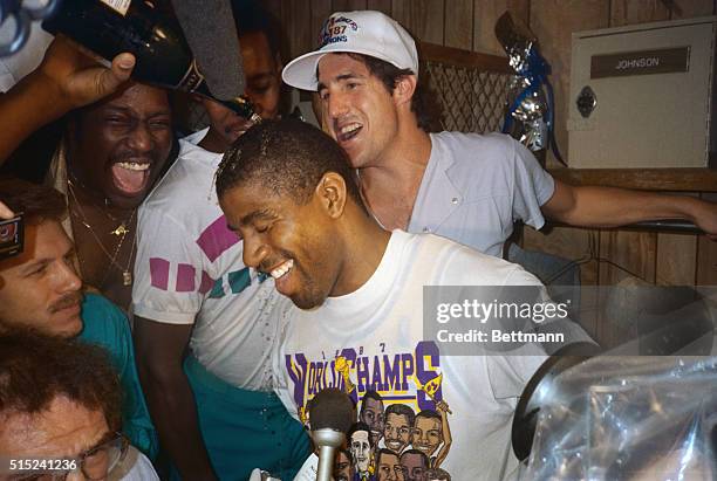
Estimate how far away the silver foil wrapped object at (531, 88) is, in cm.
122.6
